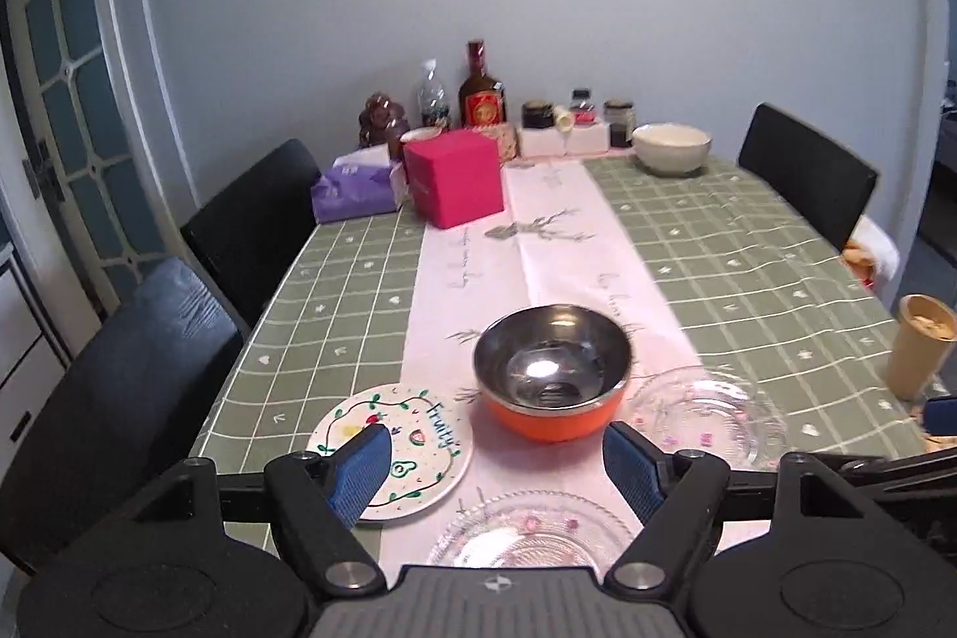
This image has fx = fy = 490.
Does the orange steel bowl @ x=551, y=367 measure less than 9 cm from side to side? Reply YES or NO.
NO
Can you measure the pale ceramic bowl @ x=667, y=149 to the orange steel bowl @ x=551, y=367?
about 54.9 cm
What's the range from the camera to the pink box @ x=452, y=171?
about 69.1 cm
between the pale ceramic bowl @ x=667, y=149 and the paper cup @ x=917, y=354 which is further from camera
the pale ceramic bowl
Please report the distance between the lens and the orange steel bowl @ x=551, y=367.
about 41.4 cm
